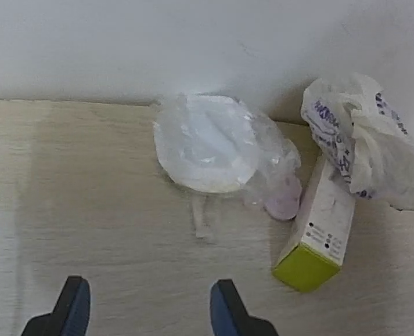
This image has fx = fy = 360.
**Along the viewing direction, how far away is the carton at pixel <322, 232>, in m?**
Somewhere near 0.263 m.

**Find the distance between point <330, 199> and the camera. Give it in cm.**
It's 29.1 cm away.

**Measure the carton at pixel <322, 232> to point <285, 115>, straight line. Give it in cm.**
Roughly 16.2 cm in a straight line.

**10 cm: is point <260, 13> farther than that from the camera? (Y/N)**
Y

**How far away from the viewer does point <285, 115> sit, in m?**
0.385 m from the camera.

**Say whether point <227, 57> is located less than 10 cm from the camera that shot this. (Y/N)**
N

